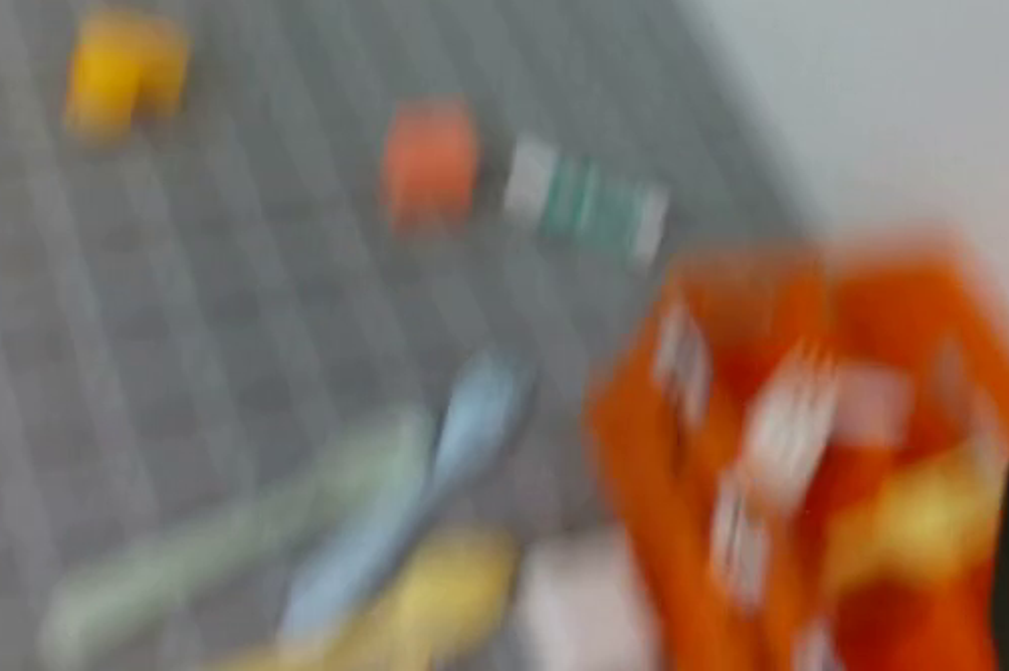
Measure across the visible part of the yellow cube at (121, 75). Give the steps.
Physical span ≈ 5.1 cm
Edges: (73, 66), (182, 88)
Apparent span = √((182 - 73)² + (88 - 66)²) = 111 px
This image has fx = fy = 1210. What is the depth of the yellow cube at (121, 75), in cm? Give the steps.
Distance = focal length · physical span / apparent span = 1210 · 5.1 / 111 = 55.6 cm
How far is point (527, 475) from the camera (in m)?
0.541
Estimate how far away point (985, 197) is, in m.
0.558
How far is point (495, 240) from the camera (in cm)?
60.4
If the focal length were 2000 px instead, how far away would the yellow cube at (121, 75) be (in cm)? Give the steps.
Distance = focal length · physical span / apparent span = 2000 · 5.1 / 111 = 91.9 cm
